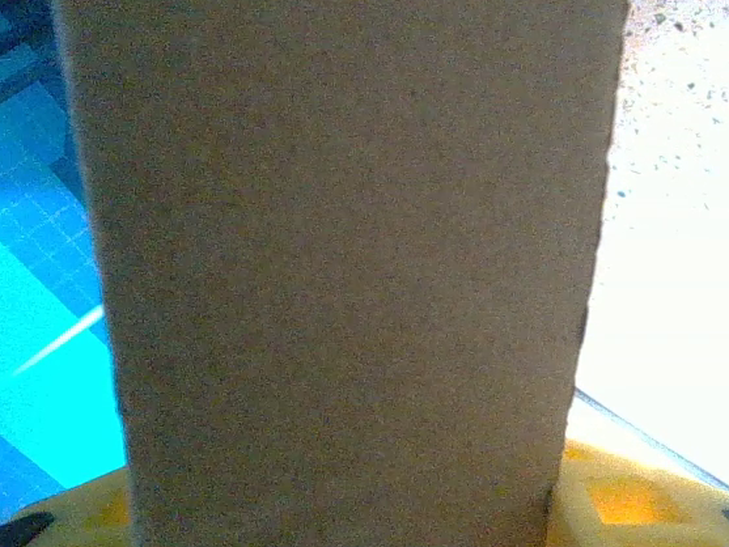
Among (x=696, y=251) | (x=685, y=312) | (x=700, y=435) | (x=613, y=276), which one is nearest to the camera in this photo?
(x=696, y=251)

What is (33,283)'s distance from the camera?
0.710m

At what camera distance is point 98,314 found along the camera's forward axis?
0.742 m

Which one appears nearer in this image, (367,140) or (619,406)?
(367,140)

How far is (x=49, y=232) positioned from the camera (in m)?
0.702

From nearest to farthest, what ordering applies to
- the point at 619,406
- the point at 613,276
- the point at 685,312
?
the point at 685,312 → the point at 613,276 → the point at 619,406

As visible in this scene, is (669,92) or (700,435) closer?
(669,92)

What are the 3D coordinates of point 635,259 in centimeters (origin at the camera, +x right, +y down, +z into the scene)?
(11.3, -0.6, 21.0)

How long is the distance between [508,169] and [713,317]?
0.184m

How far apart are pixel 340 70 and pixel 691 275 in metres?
0.188

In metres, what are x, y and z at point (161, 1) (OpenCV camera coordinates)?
(-0.015, -0.020, 0.038)

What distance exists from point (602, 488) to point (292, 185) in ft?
0.196

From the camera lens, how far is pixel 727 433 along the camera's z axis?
236 millimetres

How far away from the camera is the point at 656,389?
0.269 metres

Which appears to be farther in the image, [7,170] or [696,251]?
[7,170]

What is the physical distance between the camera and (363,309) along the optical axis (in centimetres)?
4.9

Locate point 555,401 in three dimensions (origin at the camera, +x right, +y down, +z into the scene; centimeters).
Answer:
(2.3, 1.5, 6.0)

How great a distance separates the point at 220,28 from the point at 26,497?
93.8cm

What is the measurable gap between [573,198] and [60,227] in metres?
0.786

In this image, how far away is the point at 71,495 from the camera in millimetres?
70

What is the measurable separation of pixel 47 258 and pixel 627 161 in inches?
29.54

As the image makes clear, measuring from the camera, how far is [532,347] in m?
0.057

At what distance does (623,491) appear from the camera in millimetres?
67
